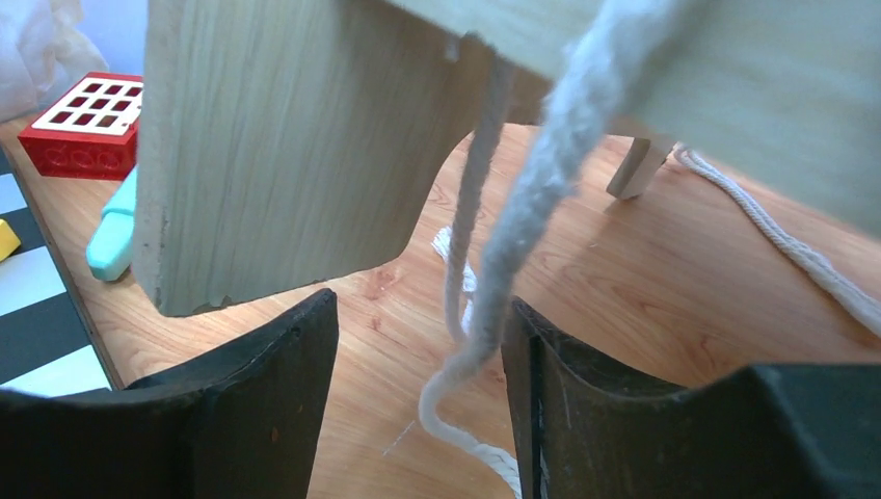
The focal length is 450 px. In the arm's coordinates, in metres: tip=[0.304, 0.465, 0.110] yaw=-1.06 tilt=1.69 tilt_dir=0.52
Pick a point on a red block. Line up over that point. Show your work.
Red block: at (78, 140)
Going straight down, the gripper lands at: (418, 300)
Offset right in the picture ≈ -0.223 m
Offset up in the picture ≈ 0.159 m
Picture right, in the arm's axes = (cos(yaw), sin(yaw)) = (cos(-1.06), sin(-1.06)) = (0.489, -0.872)
Picture up, in the arm's axes = (-sin(yaw), cos(yaw)) = (0.872, 0.489)
Move = offset right · picture right + offset up · picture up = -0.223 · (0.489, -0.872) + 0.159 · (0.872, 0.489) = (0.030, 0.272) m
Target = tip + move = (0.304, 0.465) + (0.030, 0.272) = (0.334, 0.737) m
Distance to move = √(0.030² + 0.272²) = 0.274 m
Lined up before the move (within 0.02 m)? 0.274 ≥ 0.02, so no
